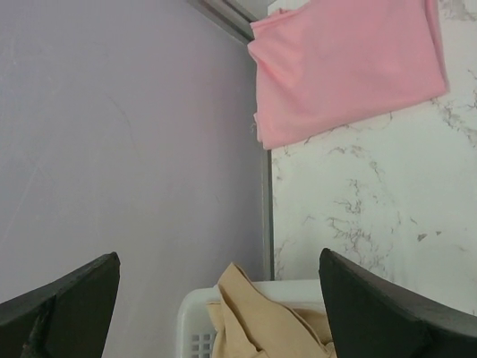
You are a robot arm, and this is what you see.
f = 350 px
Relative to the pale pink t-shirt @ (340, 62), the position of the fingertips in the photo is lower.
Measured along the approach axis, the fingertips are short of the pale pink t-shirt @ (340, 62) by 30cm.
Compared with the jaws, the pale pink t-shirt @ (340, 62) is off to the right.
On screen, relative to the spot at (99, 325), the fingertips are higher.
